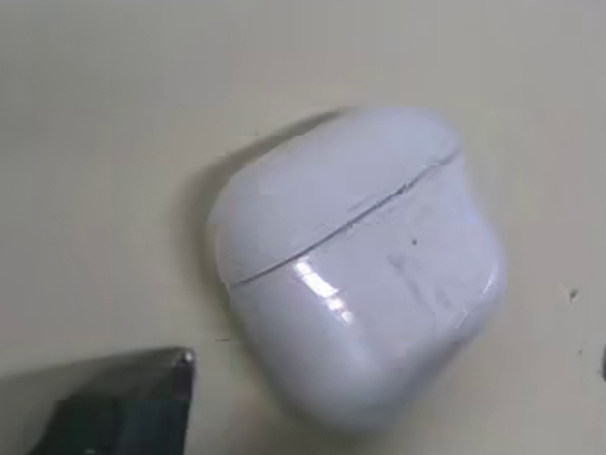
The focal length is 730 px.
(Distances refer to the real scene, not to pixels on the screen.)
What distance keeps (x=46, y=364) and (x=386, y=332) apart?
48 mm

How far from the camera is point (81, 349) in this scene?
10.1cm

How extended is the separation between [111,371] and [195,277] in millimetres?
21

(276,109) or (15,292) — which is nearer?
(15,292)

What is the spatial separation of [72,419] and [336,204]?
0.169ft

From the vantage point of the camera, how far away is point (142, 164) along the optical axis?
113mm

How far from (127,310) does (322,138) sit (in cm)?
4.0

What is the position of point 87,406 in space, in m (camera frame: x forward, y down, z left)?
(0.076, 0.019, 0.023)

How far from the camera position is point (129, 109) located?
0.374ft

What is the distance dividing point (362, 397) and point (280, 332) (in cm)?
1.6

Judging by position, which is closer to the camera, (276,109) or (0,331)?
(0,331)

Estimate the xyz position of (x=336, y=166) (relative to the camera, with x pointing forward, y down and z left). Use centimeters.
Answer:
(11.3, -0.9, -0.5)

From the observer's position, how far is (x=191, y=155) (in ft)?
0.39

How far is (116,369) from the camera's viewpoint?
0.333ft

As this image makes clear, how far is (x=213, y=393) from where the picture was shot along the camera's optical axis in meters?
0.11

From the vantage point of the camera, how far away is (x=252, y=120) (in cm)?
12.7

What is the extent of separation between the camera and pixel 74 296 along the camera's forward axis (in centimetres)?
10.2

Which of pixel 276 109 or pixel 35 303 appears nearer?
pixel 35 303

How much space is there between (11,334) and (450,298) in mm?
66

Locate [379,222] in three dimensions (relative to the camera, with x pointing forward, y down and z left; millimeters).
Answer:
(112, -1, -12)

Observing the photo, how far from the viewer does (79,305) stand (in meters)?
0.10
